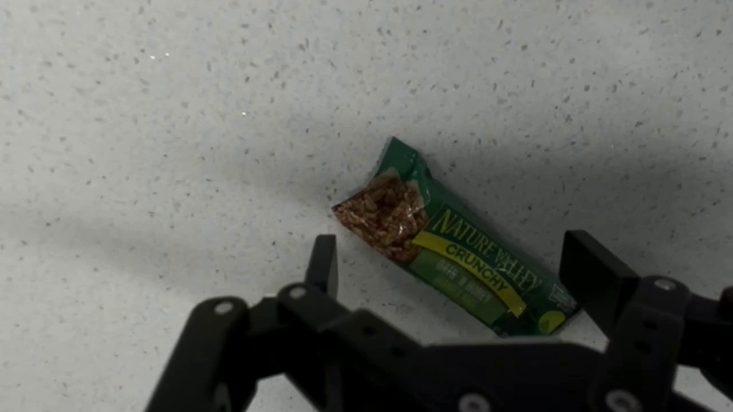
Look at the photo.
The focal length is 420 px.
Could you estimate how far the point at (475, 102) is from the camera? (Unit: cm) 19.2 centimetres
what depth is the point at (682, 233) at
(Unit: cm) 21.3 centimetres
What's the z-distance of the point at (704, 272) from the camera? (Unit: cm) 22.0 centimetres
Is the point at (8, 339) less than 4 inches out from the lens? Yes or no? no
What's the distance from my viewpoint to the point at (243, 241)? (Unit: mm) 223 millimetres
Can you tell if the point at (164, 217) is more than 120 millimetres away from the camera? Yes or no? yes
